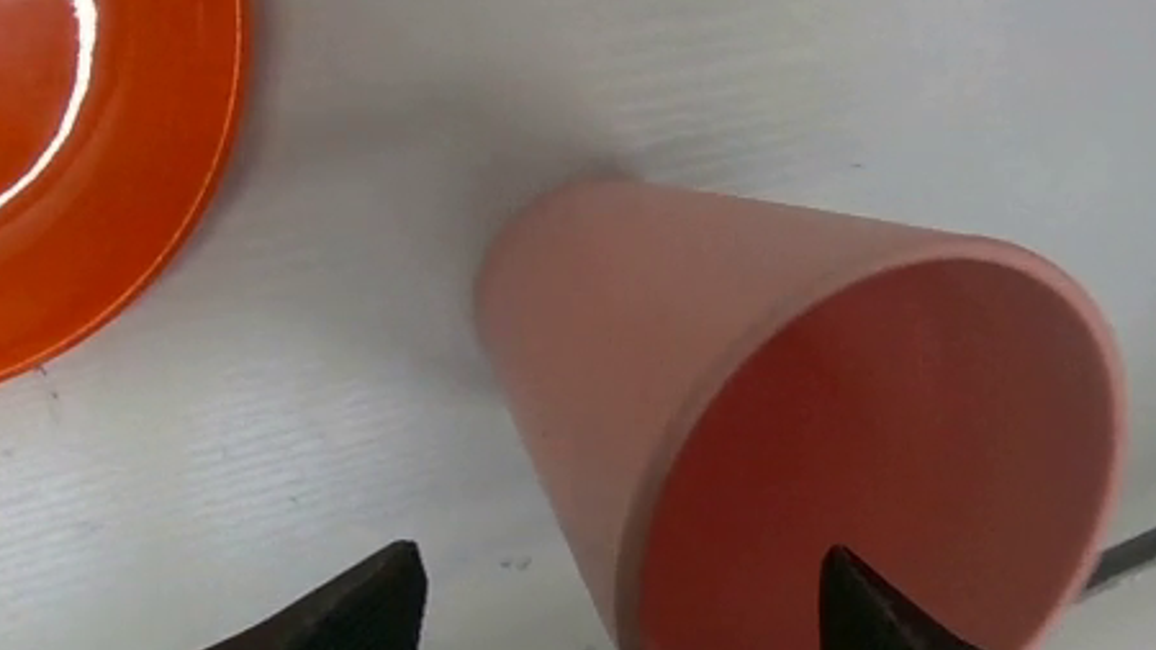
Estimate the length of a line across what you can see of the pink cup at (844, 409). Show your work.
Actual size ≈ 8.1 cm
Endpoints: (562, 535), (1091, 300)
Size in pixels = √((1091 - 562)² + (535 - 300)²) = 579 px
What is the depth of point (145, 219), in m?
0.193
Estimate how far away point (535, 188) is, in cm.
23.3
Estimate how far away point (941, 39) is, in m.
0.261
